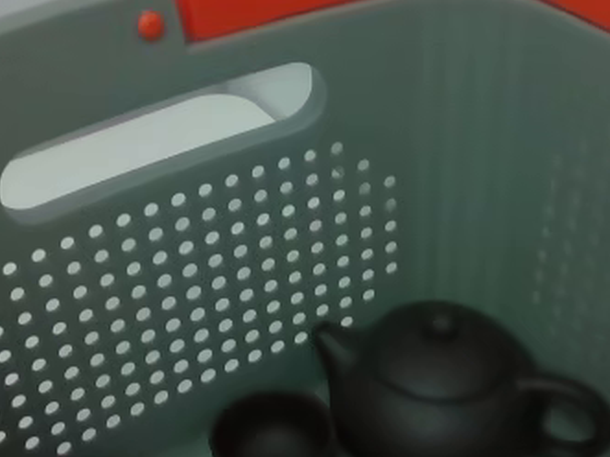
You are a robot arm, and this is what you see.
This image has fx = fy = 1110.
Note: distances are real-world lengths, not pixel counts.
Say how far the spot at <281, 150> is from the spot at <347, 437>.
roughly 12.1 centimeters
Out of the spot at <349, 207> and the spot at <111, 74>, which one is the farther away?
the spot at <349, 207>
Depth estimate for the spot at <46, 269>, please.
roughly 36.7 centimeters
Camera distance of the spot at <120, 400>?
roughly 41.5 centimeters
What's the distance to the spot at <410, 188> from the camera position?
roughly 42.8 centimeters
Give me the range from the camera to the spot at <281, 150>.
roughly 39.3 centimeters
